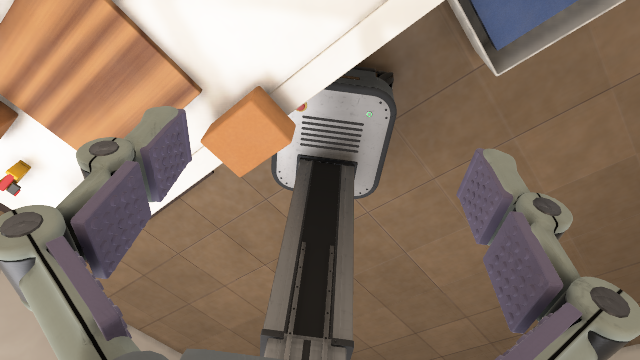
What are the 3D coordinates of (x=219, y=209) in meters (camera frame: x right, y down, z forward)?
(-0.517, 0.152, 1.867)

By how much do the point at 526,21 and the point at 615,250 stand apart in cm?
143.6

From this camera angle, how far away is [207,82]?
1.641 ft

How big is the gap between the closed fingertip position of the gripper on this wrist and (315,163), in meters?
1.166

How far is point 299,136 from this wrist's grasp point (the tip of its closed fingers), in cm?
114.8

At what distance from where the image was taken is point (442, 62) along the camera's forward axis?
132.7 cm

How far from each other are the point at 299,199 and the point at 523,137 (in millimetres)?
990

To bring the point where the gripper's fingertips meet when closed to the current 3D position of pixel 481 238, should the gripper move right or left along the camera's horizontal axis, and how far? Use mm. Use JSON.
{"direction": "right", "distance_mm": 51}

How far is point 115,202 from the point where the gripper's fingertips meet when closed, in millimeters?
74

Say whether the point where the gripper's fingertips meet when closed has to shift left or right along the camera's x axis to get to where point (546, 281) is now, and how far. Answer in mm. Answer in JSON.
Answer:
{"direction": "right", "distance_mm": 51}

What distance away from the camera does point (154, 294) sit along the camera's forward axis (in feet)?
7.819

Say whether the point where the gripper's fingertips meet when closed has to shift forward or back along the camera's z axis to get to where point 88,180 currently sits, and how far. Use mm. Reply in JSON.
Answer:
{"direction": "back", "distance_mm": 42}

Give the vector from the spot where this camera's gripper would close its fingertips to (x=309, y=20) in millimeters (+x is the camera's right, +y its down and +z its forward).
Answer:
(-16, -183, 301)

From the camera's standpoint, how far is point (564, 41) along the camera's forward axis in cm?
125.2

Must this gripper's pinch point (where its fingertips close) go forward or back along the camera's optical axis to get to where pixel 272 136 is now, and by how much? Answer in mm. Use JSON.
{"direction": "forward", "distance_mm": 341}

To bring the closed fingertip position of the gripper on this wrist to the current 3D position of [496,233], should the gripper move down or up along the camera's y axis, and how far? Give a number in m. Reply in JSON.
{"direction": "down", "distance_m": 0.028}

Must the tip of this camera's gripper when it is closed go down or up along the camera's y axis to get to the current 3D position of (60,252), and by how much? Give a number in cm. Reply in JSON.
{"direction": "down", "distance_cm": 2.6}

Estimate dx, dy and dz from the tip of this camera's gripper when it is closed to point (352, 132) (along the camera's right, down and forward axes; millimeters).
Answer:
(109, -153, 1111)

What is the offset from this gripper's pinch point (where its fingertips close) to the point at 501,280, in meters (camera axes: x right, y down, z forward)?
(0.050, 0.040, -0.034)

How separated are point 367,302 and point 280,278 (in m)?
1.505
